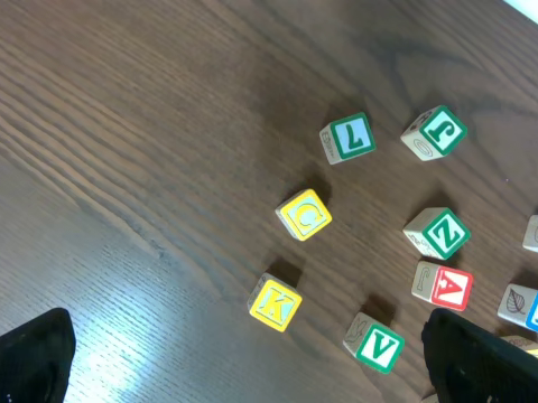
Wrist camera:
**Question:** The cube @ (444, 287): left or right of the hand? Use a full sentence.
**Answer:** Horizontally, the cube @ (444, 287) is offset from the gripper to the right.

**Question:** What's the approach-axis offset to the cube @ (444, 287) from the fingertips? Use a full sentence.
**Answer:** Counting only the direction the gripper points, the cube @ (444, 287) is ahead of the jaw tips by 6.0 inches.

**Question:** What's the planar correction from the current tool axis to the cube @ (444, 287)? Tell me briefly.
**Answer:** Shift 6.0 inches right and 4.3 inches down.

